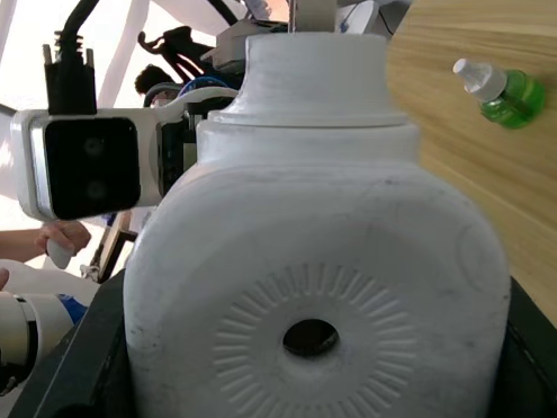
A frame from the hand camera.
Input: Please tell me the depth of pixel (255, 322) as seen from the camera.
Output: 64 mm.
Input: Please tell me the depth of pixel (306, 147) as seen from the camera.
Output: 64 mm.
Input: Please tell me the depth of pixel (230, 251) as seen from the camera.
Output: 61 mm.
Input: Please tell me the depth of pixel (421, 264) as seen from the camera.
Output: 62 mm.
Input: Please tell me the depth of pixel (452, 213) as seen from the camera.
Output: 62 mm.
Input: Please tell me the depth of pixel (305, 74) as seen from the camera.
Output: 65 mm.
